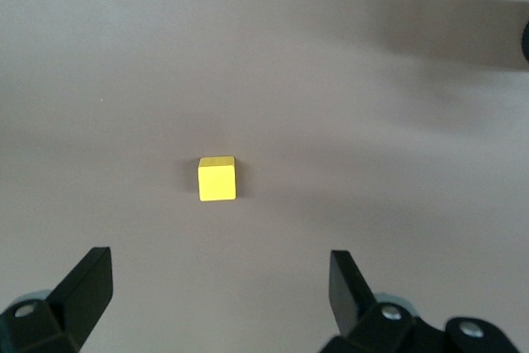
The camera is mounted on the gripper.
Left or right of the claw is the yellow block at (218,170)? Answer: Left for the yellow block at (218,170).
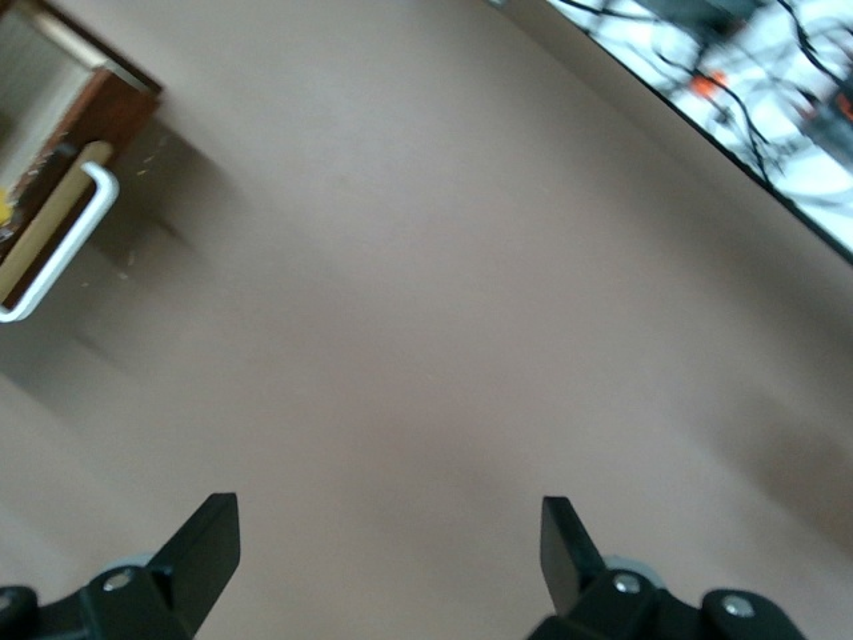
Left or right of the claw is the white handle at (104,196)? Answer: Left for the white handle at (104,196).
